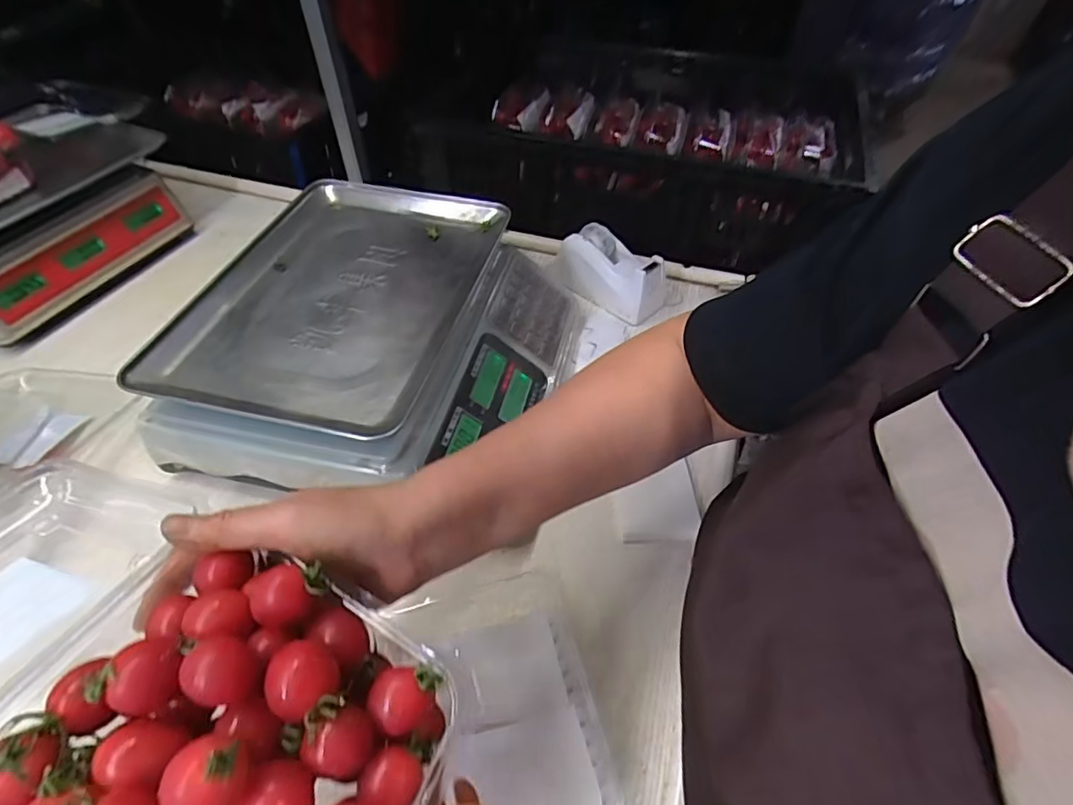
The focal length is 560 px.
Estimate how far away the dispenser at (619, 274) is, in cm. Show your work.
Edges: (560, 245), (664, 302)
Real span ≈ 15.1 cm
Apparent span = √((664 - 560)² + (302 - 245)²) = 119 px
Distance from the camera = focal length · real span / apparent span = 560 · 15.1 / 119 = 71.1 cm
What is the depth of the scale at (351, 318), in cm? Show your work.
Edges: (121, 368), (574, 368)
Real span ≈ 44.1 cm
Apparent span = 574 - 121 = 453 px
Distance from the camera = focal length · real span / apparent span = 560 · 44.1 / 453 = 54.5 cm
